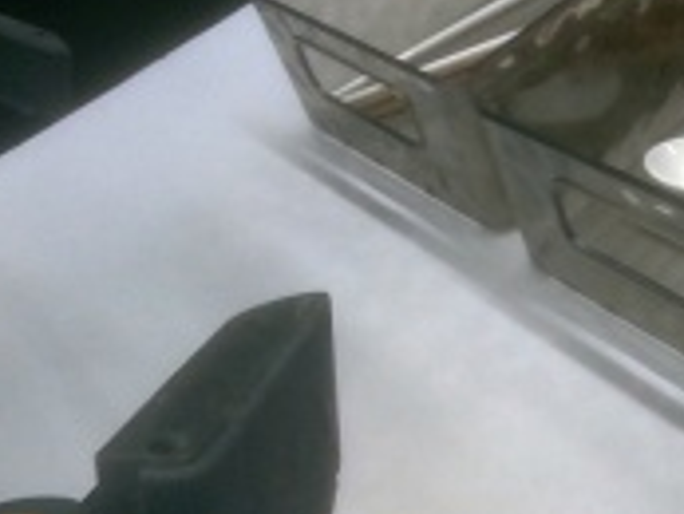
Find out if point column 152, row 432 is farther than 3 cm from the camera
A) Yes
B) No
A)
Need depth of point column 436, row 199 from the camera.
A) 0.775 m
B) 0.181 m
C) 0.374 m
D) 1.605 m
C)
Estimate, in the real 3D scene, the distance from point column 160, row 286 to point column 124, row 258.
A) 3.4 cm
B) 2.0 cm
A)
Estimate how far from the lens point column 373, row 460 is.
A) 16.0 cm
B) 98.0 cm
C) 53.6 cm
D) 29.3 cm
D)
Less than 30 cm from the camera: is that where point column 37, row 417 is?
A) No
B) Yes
A)
